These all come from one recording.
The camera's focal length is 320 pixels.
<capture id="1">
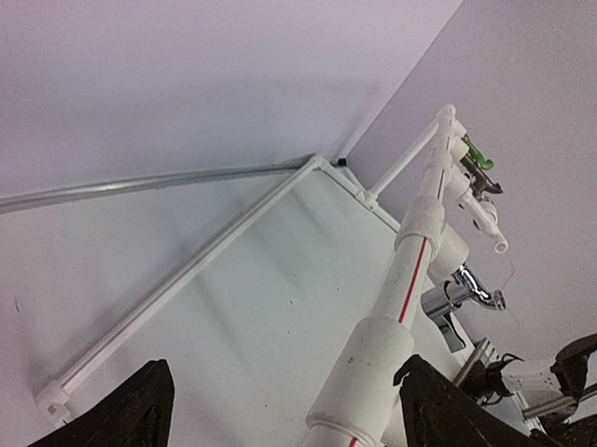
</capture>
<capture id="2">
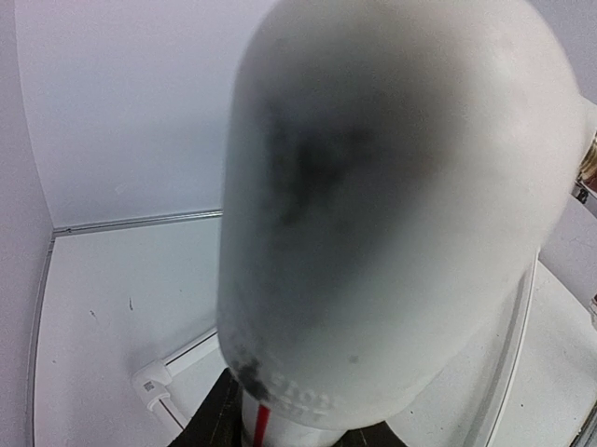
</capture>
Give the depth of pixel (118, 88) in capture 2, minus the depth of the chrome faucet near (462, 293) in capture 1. 20.1 centimeters
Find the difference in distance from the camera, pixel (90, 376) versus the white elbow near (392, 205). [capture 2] Roughly 28.0 centimeters
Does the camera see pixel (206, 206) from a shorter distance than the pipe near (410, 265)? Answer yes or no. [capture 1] No
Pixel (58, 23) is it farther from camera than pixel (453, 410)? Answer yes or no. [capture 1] Yes
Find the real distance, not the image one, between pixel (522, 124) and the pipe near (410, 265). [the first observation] Roughly 72.4 centimeters
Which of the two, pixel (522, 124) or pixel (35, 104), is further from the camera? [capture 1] Pixel (522, 124)
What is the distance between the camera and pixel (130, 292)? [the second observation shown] Roughly 44.6 centimeters
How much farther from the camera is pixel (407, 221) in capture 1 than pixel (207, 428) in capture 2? 17.8 centimeters
